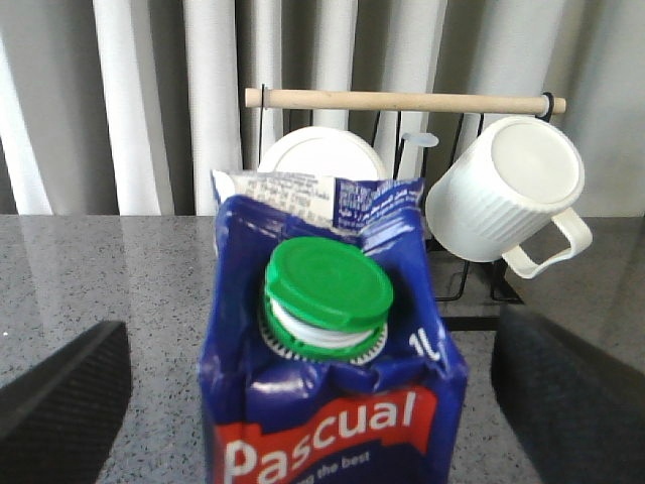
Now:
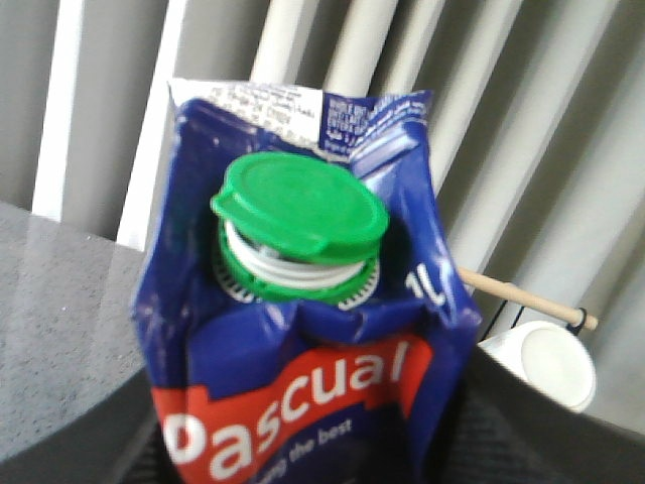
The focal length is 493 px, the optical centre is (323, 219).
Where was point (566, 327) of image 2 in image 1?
[535, 117]
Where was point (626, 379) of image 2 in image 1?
[607, 166]
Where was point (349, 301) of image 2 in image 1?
moved
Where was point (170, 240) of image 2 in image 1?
on the gripper
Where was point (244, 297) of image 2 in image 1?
moved
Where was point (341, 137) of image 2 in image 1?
moved
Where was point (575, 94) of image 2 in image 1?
out of view
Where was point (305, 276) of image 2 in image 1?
moved
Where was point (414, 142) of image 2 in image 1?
moved
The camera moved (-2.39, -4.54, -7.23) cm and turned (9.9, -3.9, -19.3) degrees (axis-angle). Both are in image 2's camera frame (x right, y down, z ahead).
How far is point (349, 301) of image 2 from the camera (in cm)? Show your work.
Same point in image 1: it moved, so can't triangulate
Depth by eye ≈ 7.8 cm
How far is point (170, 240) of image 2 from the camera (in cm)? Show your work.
Same point in image 1: it moves with the camera, so can't triangulate
Depth by eye ≈ 7.2 cm
